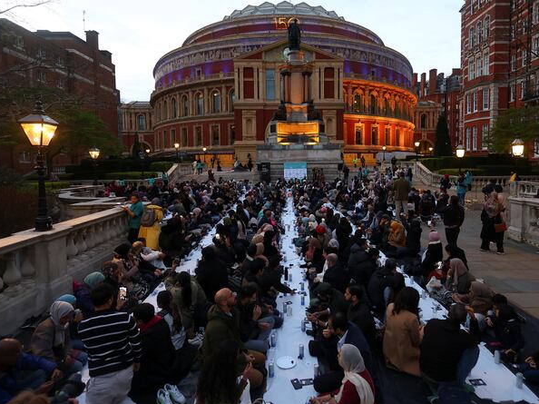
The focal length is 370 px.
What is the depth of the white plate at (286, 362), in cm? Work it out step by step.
Edges: (275, 363), (296, 361)
Real size: about 31.8 cm
Size in the image = sqrt((296 - 275)^2 + (363 - 361)^2) = 21 px
Distance = focal length * real size / size in the image = 370 * 31.8 / 21 = 560.3 cm
